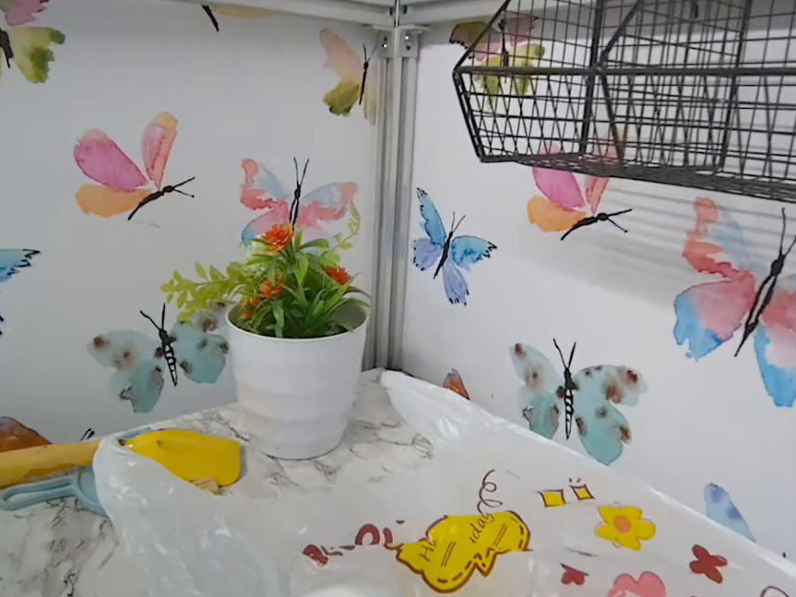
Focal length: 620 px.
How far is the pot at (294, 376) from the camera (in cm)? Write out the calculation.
Physical size ≈ 10.5 cm
Edge pixels: (236, 385), (357, 382)
Size in pixels = √((357 − 236)² + (385 − 382)²) = 121 px
Distance from the camera = focal length × physical size ÷ size in pixels = 620 × 10.5 ÷ 121 = 53.8 cm
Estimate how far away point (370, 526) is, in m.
0.388
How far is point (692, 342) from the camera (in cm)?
48.1
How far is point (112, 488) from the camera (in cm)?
35.2
